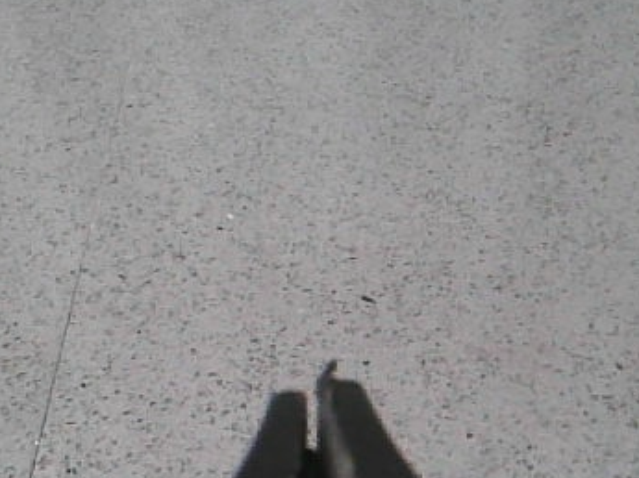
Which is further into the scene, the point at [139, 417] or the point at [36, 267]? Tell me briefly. I think the point at [36, 267].
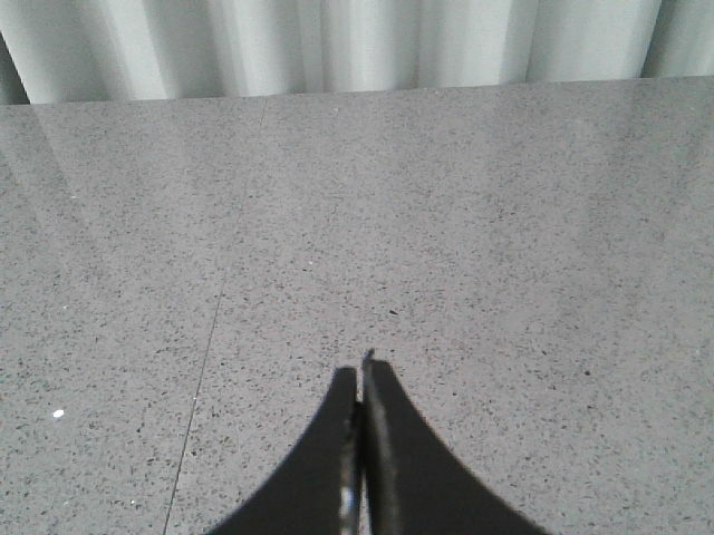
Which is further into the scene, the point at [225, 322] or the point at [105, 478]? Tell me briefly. I think the point at [225, 322].
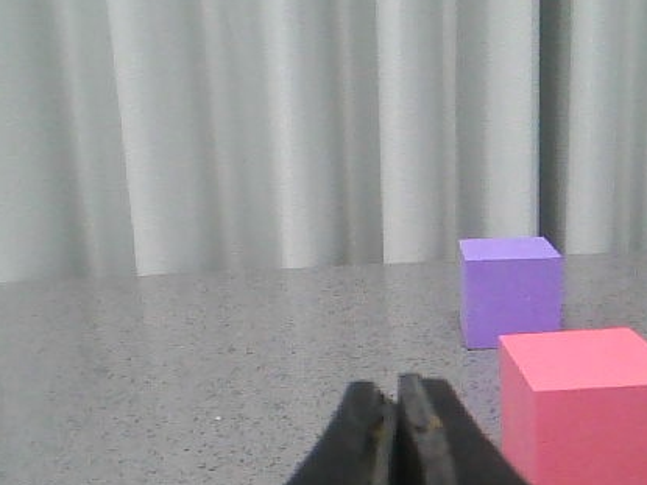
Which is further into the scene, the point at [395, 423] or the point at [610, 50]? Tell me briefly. I think the point at [610, 50].
